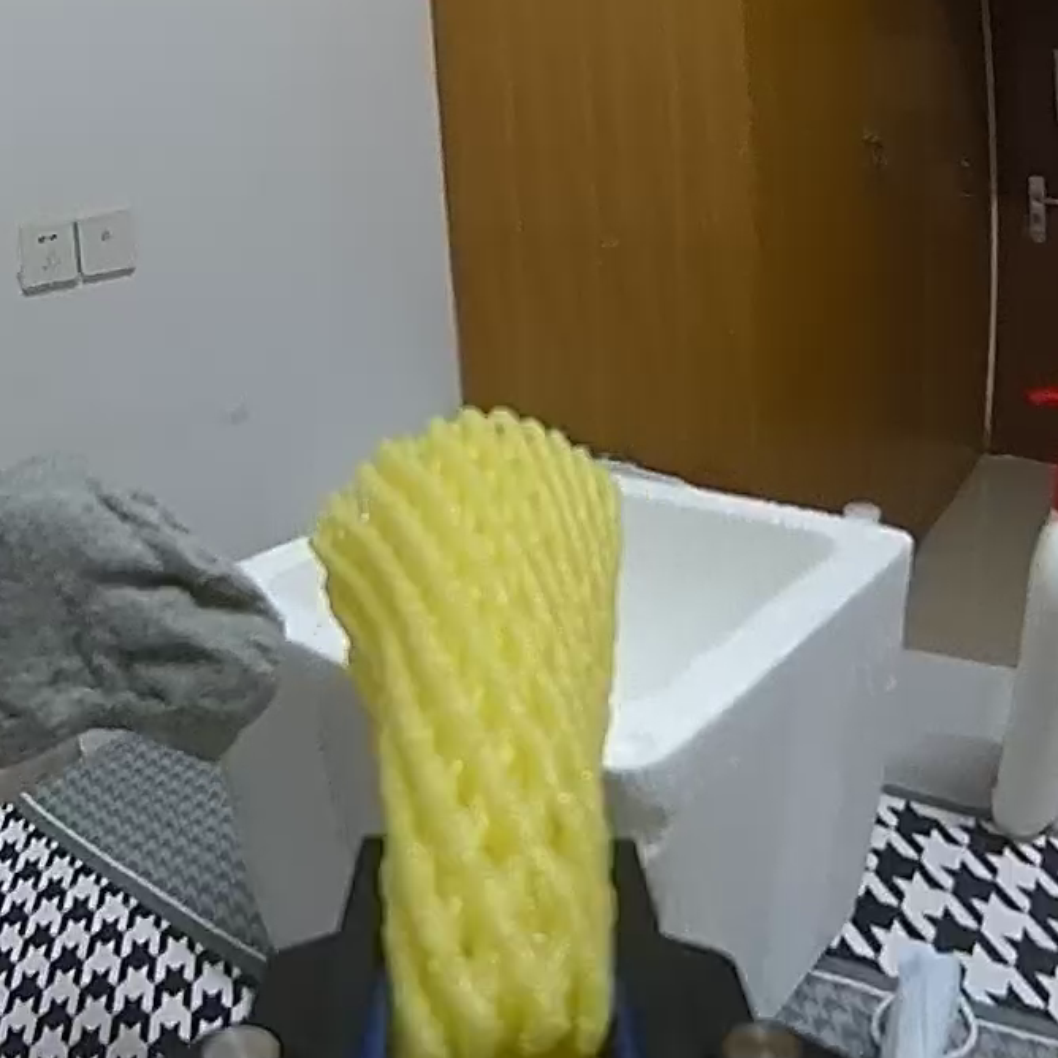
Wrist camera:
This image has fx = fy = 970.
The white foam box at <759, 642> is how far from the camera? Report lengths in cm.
24.3

